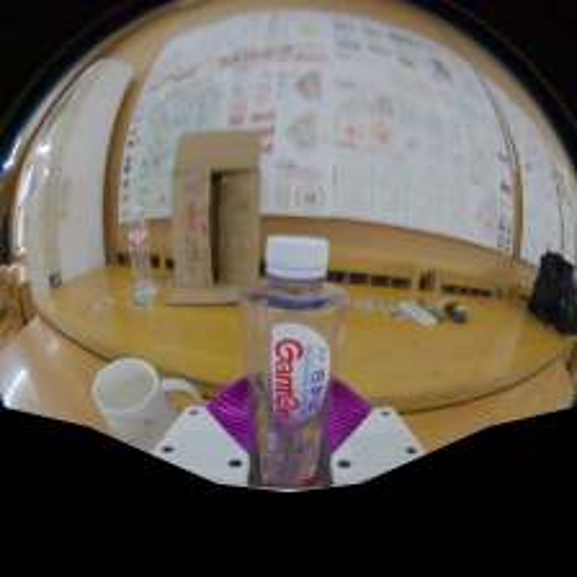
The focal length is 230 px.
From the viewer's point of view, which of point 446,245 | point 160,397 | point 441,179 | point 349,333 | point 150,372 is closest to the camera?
point 160,397

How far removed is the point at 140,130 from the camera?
585mm

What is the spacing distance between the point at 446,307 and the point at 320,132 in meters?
0.614

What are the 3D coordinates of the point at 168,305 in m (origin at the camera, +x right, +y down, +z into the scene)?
(-0.265, 0.039, 0.447)

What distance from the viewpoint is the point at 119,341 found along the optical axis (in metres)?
0.294

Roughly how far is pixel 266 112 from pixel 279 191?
0.948 feet

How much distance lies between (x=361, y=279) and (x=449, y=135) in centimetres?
64.8

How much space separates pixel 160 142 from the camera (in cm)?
60.7

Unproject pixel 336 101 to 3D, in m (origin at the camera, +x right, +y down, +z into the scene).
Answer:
(0.150, -0.589, 0.513)

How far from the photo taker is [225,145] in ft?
1.440

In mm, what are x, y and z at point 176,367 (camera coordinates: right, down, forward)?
(-154, 109, 268)

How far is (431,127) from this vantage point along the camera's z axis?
1.593 feet

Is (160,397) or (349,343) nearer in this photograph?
(160,397)

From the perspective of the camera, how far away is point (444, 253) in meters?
0.635

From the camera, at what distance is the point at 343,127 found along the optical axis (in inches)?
21.39

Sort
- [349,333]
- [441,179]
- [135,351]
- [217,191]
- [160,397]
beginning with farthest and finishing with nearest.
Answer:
[441,179]
[217,191]
[349,333]
[135,351]
[160,397]

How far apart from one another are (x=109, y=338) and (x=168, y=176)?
61.6 cm

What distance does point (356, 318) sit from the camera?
1.482ft

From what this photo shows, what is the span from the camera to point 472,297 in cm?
61.0

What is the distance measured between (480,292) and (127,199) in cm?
148.0

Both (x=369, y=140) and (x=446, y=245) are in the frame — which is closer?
(x=369, y=140)

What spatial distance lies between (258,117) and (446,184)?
0.654m
